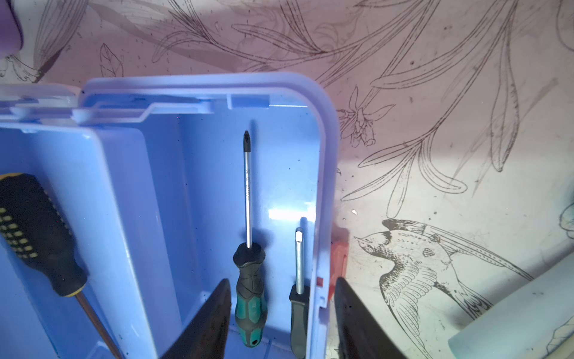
Aiming the tool tip at the green screwdriver located at column 250, row 295 without moving forward requires 31mm left and 90mm down.
The approach depth from the fingertips to the green screwdriver located at column 250, row 295 is about 60mm.
Along where the gripper points, the separation between its tips and the pink latch located at column 338, row 258 is 60mm.
